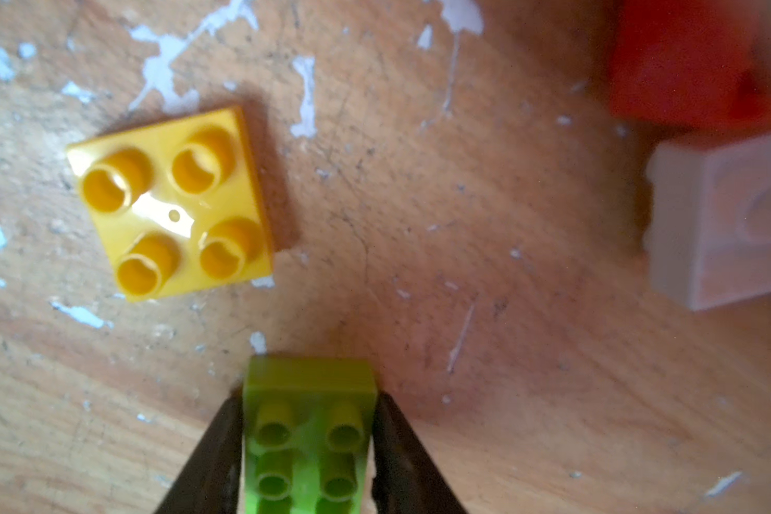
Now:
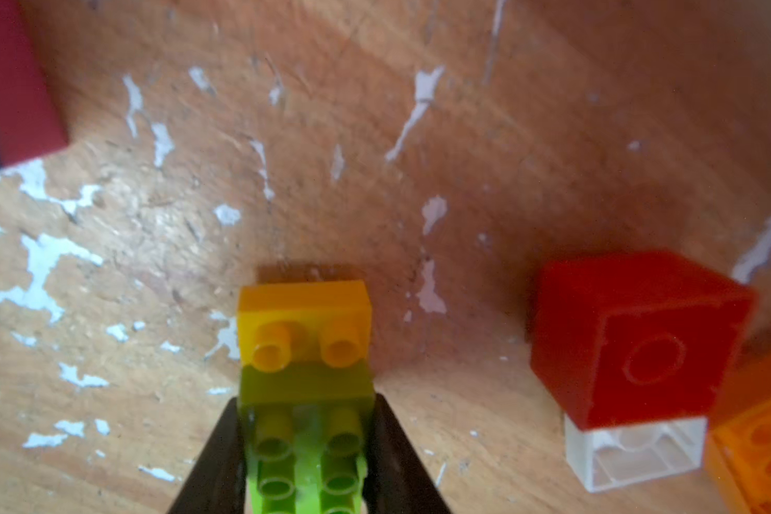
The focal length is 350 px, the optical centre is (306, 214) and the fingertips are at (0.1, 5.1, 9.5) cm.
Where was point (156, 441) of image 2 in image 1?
[72, 260]
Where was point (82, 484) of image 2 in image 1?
out of view
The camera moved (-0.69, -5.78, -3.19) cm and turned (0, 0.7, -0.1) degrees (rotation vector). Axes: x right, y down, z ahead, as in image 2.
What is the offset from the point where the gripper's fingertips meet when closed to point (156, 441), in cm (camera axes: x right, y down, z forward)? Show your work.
Same point in image 1: (72, 260)
Lens distortion: small
Corrected for the turn = (72, 260) rotated by (0, -0.7, 0.1) degrees = (66, 260)
Parallax in y = 260 - 441 = -181 px
Pixels from centre = 260 - 214 = 46 px
Depth = (focal length * move down - pixels from centre * move ahead) / parallax = (350 * (-5.78) - 46 * (-3.19)) / (-181) = (-2023 - (-146.74)) / (-181) = -1876.26 / (-181) = 10.4 cm
Right of the camera ~ -4.4 cm
Down from the camera ~ 6.3 cm
Offset = (right, down, depth) - fingertips = (-4.4, 6.3, 10.4) - (0.1, 5.1, 9.5) = (-4.5, 1.2, 0.9) cm
Would closing now pinch that exact spot? maybe
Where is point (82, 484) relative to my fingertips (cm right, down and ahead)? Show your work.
Same point in image 1: out of view, so can't triangulate
Estimated depth ~ 11.8 cm
Right of the camera ~ -7.6 cm
Down from the camera ~ 8.5 cm
Offset = (right, down, depth) - fingertips = (-7.6, 8.5, 11.8) - (0.1, 5.1, 9.5) = (-7.7, 3.4, 2.3) cm
Would closing now pinch that exact spot? no
